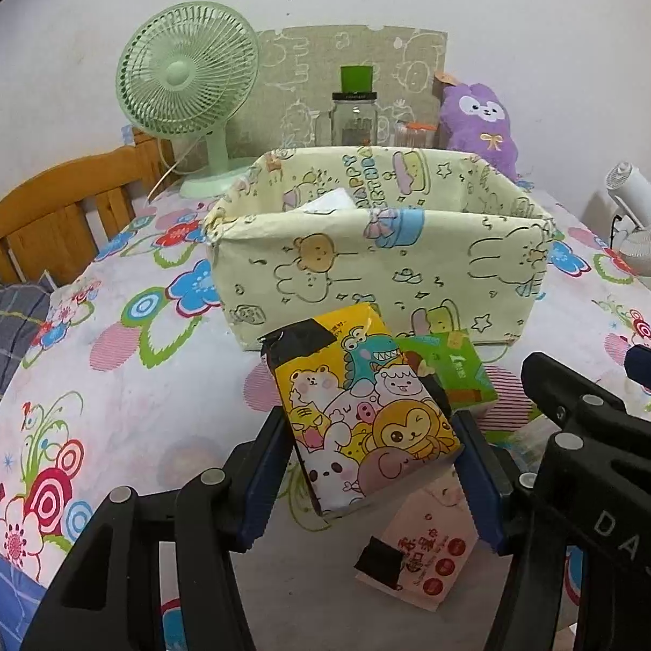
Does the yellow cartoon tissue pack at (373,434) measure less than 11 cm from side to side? yes
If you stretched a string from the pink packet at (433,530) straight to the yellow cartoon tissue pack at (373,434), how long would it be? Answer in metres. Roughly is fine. around 0.07 m
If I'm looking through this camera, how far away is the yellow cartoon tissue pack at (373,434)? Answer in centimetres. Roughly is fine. around 10 cm
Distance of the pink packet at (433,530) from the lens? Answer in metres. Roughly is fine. around 0.13 m
